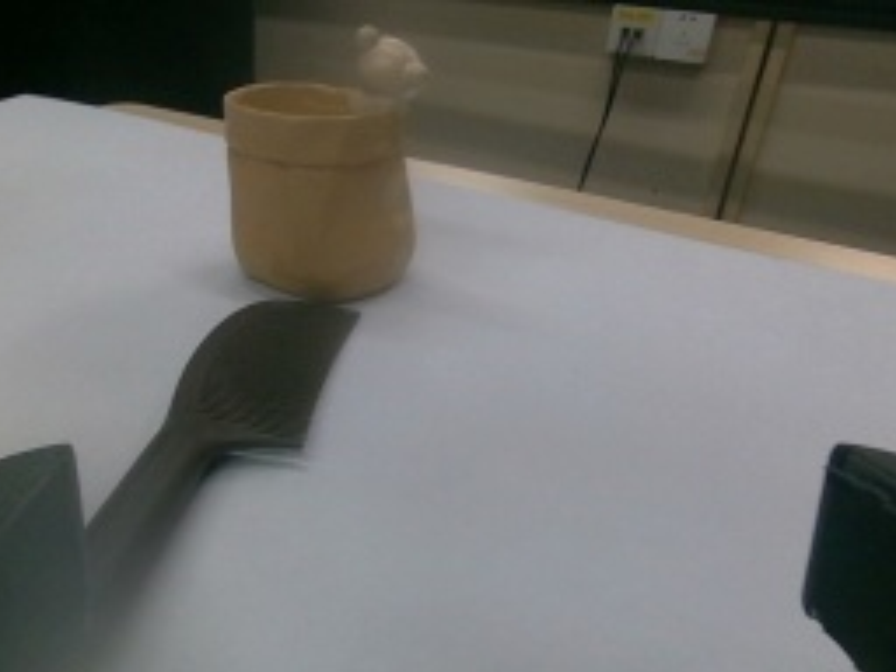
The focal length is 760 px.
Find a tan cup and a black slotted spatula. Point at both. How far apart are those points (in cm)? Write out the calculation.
Tan cup: pixel (316, 194), depth ≈ 30.6 cm
Black slotted spatula: pixel (218, 421), depth ≈ 24.5 cm
Gap across the image ≈ 9.5 cm
Depth gap = 30.6 - 24.5 = 6.1 cm
Straight-line distance = √(gap across the image² + depth gap²) = √(9.5² + 6.1²) = 11.3 cm
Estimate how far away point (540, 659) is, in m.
0.183
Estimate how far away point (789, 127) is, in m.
1.286
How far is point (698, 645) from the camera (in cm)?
18.7
